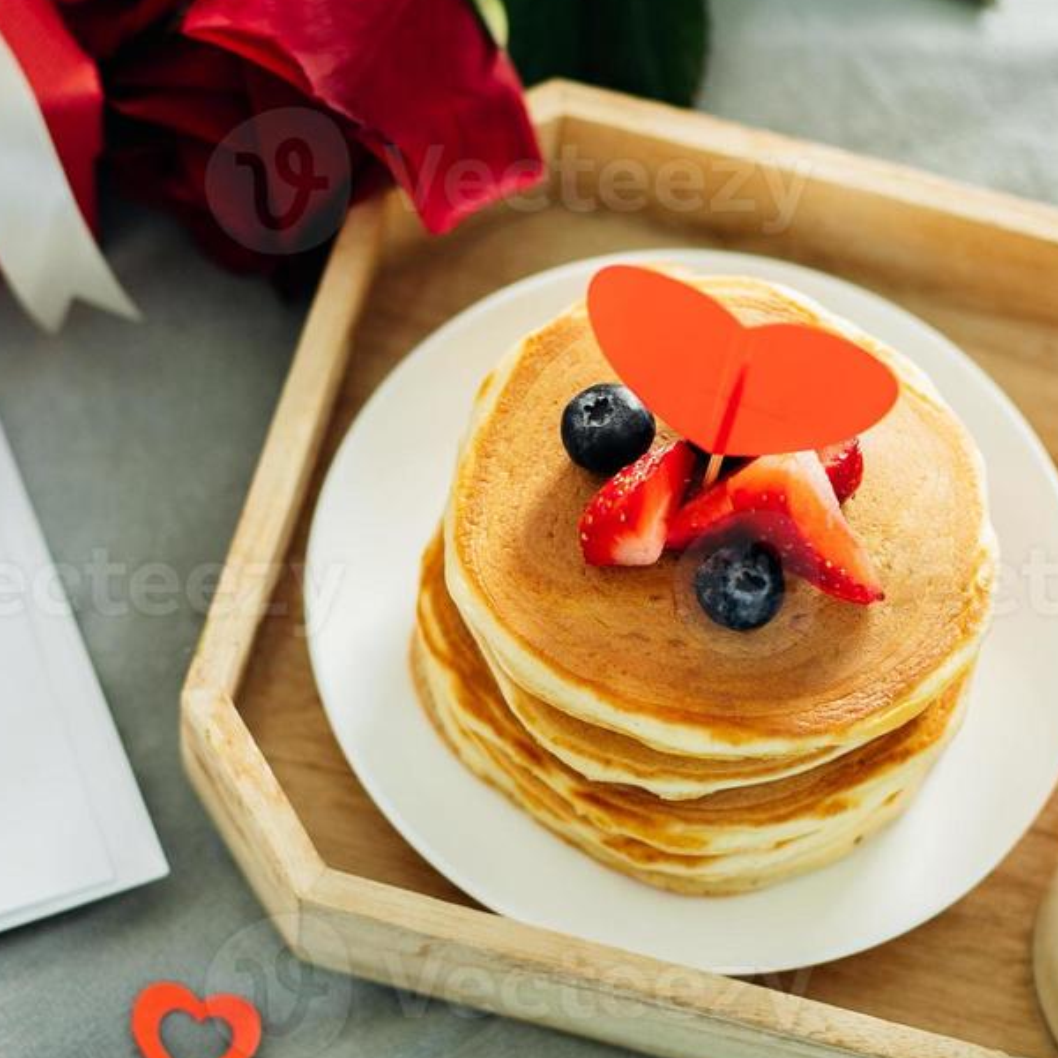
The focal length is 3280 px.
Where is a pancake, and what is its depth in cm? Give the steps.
Location: (655, 625)
Endpoints: (448, 561), (986, 614)
Span in the image = √((986 − 448)² + (614 − 561)²) = 541 px
Actual span ≈ 10.4 cm
Depth = focal length × actual span ÷ span in the image = 3280 × 10.4 ÷ 541 = 63.1 cm
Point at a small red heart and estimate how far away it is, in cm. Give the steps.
Location: (732, 367)
Endpoints: (591, 316), (884, 417)
Span in the image = √((884 − 591)² + (417 − 316)²) = 310 px
Actual span ≈ 5.8 cm
Depth = focal length × actual span ÷ span in the image = 3280 × 5.8 ÷ 310 = 61.4 cm
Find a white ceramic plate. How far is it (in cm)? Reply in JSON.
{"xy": [547, 864], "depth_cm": 66.8}
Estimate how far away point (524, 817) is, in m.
0.673
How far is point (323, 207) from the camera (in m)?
0.727
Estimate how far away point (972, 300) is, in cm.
73.6
